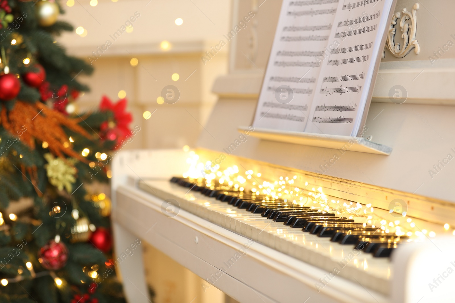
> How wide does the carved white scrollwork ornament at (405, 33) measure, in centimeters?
8.1 cm.
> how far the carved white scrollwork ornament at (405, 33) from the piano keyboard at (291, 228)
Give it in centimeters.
66.8 cm.
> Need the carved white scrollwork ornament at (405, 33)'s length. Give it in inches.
6.7 in.
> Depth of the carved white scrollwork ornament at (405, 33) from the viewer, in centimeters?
190.0 cm.
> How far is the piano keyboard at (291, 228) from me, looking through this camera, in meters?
1.809 m.
